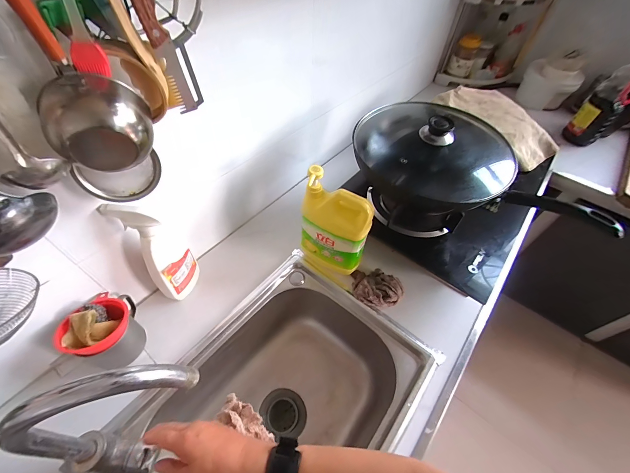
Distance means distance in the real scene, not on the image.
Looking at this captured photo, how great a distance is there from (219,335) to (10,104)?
470 millimetres

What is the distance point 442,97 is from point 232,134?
0.64 meters

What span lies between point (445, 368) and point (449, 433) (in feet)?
2.99

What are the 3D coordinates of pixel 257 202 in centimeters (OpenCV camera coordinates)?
(-15.3, -9.0, 76.1)

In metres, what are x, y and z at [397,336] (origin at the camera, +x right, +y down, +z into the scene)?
(0.173, 0.210, 0.594)

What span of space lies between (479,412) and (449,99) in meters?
1.19

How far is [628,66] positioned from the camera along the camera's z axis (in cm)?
94.5

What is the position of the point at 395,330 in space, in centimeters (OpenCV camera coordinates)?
(16.9, 19.9, 59.9)

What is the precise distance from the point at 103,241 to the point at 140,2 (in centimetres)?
35.5

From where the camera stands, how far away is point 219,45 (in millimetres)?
574

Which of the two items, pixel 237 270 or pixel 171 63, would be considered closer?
pixel 171 63

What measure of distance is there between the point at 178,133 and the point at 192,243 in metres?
0.25

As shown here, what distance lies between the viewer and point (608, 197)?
35.86 inches

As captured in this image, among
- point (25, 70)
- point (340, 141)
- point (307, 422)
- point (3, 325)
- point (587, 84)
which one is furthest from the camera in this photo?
point (587, 84)

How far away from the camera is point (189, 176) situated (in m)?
0.63

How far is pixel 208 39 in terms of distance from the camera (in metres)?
0.56

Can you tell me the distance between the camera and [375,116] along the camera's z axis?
0.61 meters

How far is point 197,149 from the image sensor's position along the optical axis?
2.091 feet

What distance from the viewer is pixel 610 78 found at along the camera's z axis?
1.02 m

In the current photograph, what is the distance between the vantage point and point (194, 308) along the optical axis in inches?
29.04

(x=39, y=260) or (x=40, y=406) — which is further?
(x=39, y=260)

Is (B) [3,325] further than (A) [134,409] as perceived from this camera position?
No

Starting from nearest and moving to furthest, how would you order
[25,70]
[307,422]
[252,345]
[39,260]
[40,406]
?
[40,406], [25,70], [39,260], [307,422], [252,345]
